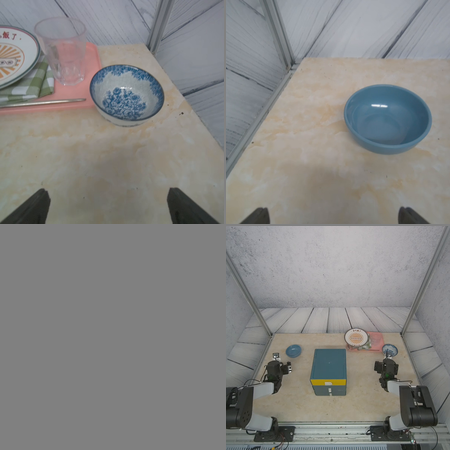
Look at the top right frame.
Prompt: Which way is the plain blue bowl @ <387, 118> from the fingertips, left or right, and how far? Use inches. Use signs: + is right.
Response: 4.0

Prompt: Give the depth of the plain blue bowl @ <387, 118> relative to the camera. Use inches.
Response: 9.3

